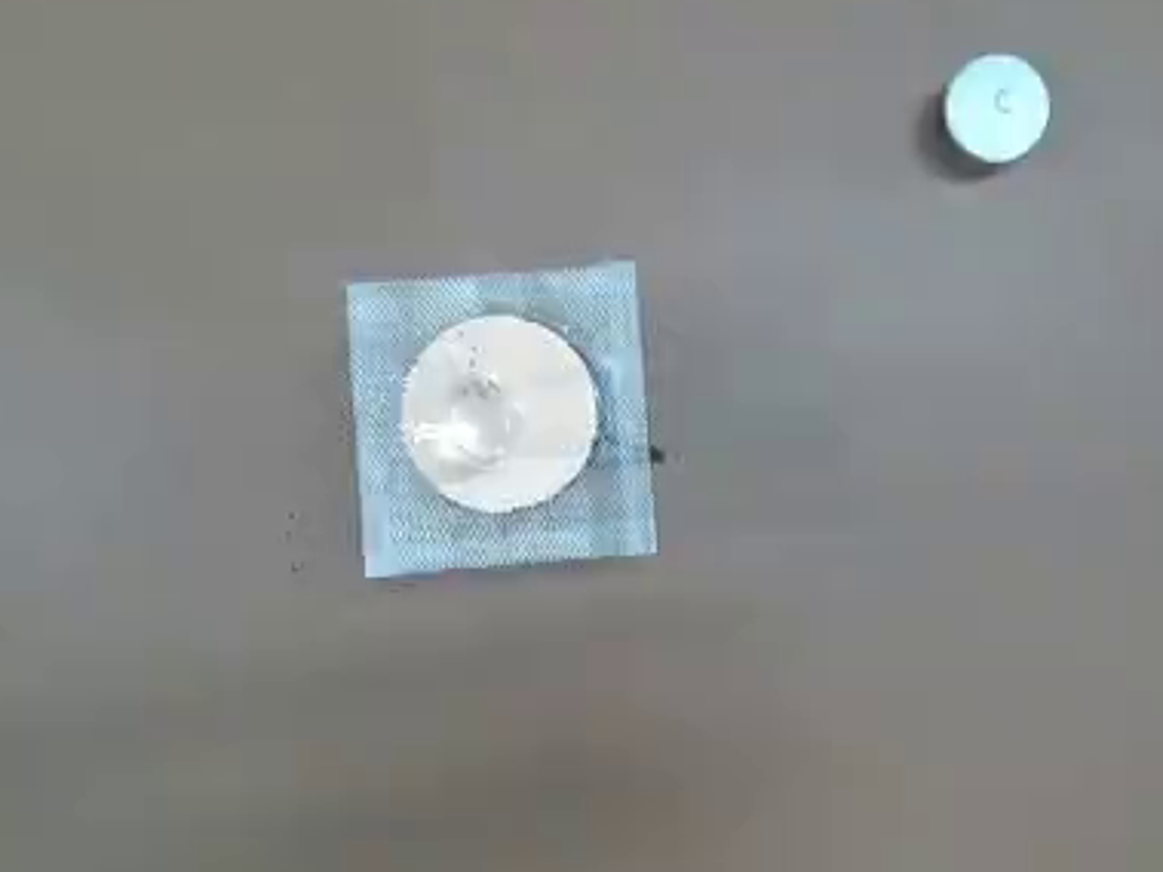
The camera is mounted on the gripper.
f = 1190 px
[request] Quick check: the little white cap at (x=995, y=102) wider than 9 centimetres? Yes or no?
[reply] no
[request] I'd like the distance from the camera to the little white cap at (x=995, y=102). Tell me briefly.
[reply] 58.9 centimetres, roughly.
